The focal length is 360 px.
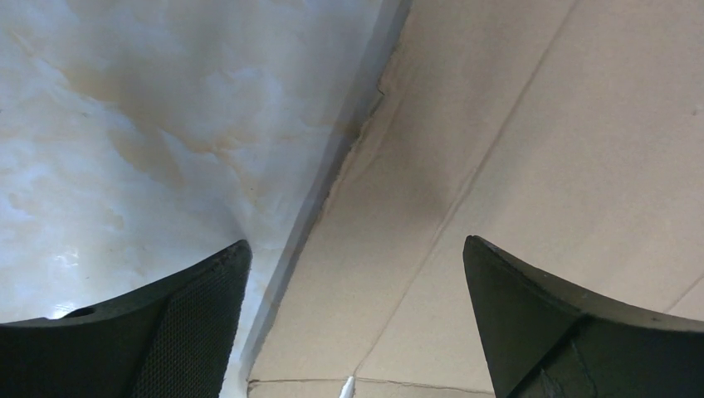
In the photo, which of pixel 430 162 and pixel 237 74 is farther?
pixel 430 162

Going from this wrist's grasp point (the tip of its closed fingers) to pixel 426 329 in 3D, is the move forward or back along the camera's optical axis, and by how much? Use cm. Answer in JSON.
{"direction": "forward", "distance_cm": 5.0}

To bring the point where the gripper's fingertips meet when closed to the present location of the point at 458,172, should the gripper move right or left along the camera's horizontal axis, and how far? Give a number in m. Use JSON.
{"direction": "right", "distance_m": 0.044}

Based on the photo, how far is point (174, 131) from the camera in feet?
0.417

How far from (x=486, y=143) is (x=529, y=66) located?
34 millimetres

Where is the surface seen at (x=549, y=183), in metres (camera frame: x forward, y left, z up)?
(0.170, -0.091, 0.007)

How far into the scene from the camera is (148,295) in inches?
3.43

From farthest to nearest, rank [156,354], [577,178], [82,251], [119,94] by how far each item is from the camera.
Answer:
[577,178]
[82,251]
[119,94]
[156,354]

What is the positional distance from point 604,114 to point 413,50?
96 millimetres

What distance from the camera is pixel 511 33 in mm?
135

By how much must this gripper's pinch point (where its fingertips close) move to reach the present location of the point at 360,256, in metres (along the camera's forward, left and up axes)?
(0.018, -0.001, -0.008)

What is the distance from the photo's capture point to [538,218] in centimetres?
17.9

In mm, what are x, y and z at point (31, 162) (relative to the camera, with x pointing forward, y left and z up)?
(122, 112, 12)

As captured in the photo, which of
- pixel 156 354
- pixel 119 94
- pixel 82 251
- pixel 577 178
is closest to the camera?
pixel 156 354

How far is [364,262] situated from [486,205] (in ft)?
0.209

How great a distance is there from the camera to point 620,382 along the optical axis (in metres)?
0.061

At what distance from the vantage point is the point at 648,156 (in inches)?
6.88

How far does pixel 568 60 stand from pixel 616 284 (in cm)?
14.7

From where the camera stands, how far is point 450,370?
8.65 inches

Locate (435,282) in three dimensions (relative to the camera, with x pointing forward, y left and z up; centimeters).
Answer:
(18.4, -4.0, -4.3)

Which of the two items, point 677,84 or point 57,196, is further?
point 677,84

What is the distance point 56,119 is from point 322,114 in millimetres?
89

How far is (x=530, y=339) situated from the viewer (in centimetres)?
9.2

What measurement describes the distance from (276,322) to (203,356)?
0.241 ft

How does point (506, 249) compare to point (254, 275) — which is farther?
point (506, 249)

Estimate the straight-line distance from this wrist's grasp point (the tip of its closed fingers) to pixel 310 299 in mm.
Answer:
44

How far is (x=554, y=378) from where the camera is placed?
0.265ft
